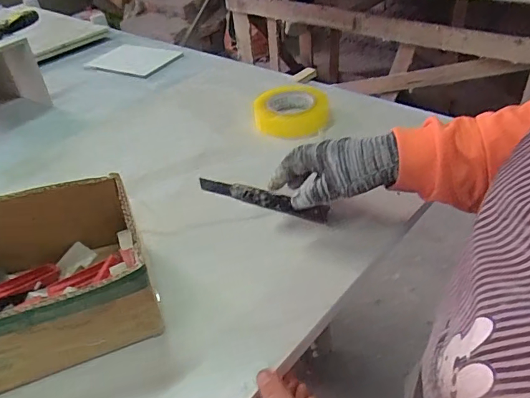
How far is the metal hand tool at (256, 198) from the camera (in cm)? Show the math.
Opposite edges: (199, 182), (328, 216)
True span across the view ~ 17.7 cm
Span in the image = sqrt((328 - 199)**2 + (216 - 182)**2) = 133 px
Focal length ~ 460 px
Distance = focal length * true span / span in the image = 460 * 17.7 / 133 = 61.2 cm
